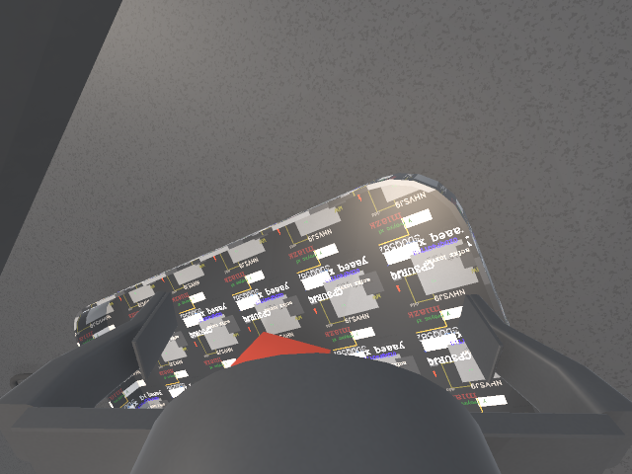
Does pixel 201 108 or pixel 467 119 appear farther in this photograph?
pixel 201 108

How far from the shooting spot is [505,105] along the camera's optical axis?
0.510 feet

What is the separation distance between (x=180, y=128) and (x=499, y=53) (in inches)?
7.36

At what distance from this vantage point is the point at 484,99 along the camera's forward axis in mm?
158

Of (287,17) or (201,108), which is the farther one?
(201,108)

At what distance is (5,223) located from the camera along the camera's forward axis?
27.07 inches

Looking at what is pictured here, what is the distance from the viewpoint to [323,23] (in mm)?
174

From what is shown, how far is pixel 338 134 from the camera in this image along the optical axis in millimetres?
187

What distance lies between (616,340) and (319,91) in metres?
0.196

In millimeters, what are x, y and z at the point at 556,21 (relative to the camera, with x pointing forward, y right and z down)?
(141, 101, -90)

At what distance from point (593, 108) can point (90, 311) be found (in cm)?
35.4

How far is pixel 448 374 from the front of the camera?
198 mm

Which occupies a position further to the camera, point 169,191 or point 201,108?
point 169,191

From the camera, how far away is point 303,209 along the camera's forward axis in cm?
20.7

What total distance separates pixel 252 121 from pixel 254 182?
0.036 metres

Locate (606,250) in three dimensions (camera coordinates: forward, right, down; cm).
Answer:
(15.6, 13.5, 0.6)

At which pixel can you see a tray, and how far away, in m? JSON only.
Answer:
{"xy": [327, 294], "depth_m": 0.213}

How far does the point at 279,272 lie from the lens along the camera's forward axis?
22.1cm
